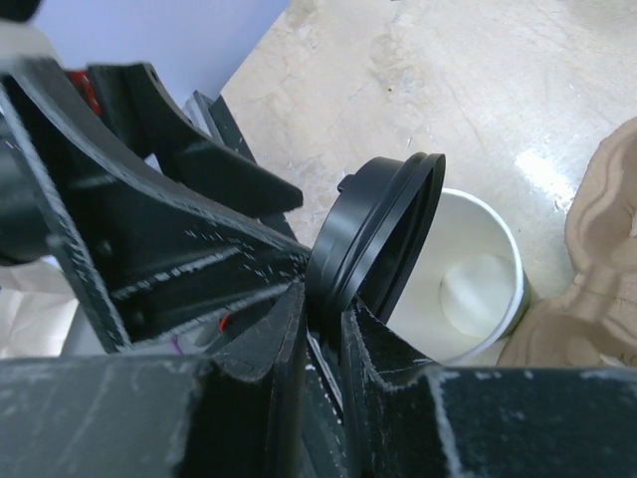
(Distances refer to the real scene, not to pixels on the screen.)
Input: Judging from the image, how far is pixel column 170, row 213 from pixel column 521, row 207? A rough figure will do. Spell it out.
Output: Twenty-four centimetres
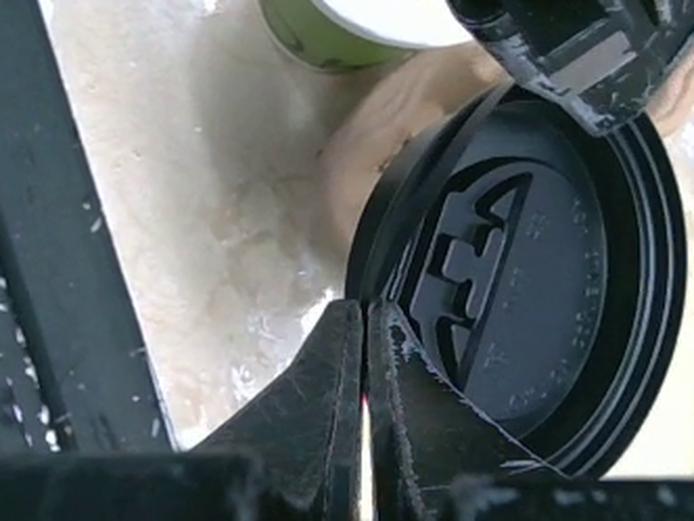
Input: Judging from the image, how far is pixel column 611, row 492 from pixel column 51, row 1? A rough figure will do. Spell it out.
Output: Thirty-three centimetres
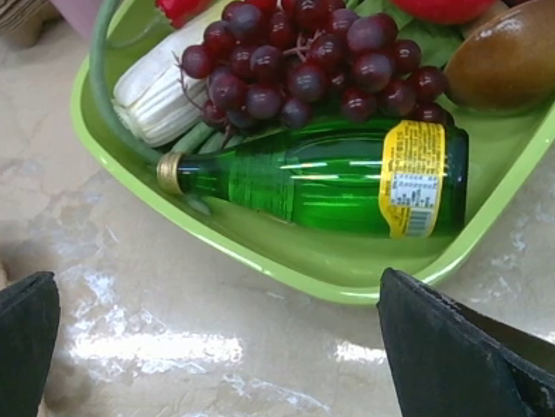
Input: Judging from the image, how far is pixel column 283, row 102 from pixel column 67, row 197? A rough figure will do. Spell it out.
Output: Twenty-one centimetres
